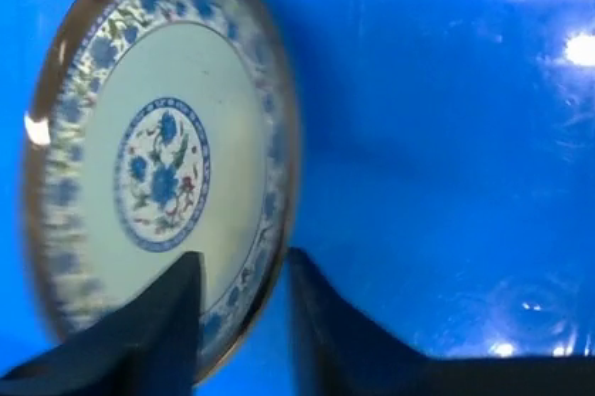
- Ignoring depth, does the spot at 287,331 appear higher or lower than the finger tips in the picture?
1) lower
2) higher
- 1) lower
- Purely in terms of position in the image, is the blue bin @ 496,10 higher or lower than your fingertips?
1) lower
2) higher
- 2) higher
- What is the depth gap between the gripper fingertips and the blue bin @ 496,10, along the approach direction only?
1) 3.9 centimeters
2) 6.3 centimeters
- 2) 6.3 centimeters
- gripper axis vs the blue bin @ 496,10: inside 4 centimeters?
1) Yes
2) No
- 2) No
